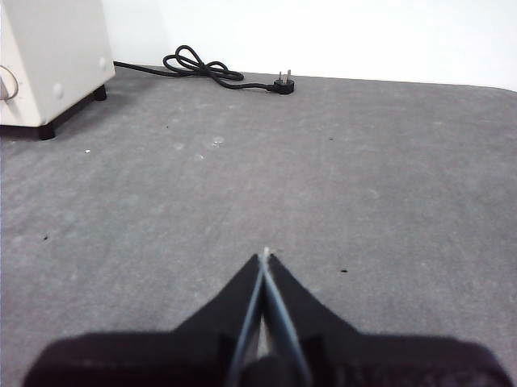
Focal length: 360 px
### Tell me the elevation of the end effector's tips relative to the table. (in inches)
4.5 inches

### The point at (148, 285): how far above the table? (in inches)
0.0 inches

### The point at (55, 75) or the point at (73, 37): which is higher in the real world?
the point at (73, 37)

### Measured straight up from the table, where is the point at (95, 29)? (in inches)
4.0 inches

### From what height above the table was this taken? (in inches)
8.3 inches

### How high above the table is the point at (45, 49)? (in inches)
4.1 inches

